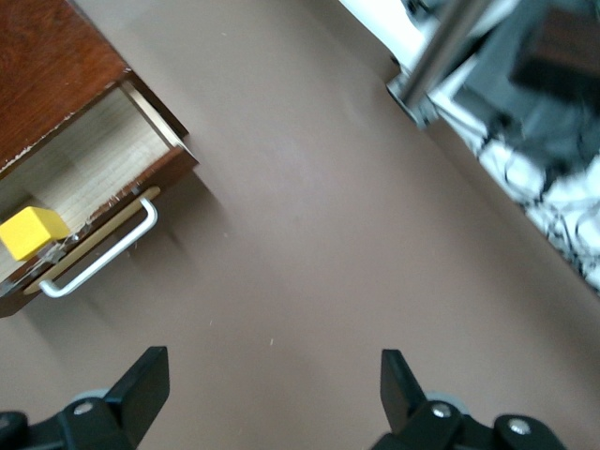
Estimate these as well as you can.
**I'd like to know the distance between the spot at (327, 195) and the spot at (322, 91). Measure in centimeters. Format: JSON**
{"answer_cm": 18.2}

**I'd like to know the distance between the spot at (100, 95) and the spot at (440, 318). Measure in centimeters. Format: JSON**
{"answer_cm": 57.3}

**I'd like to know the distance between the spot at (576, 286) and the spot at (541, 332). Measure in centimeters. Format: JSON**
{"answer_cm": 9.6}

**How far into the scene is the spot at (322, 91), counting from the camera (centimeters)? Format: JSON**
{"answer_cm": 62.5}

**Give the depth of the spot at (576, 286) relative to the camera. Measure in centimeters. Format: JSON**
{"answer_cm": 59.2}

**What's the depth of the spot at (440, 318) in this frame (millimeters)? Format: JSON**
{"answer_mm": 590}

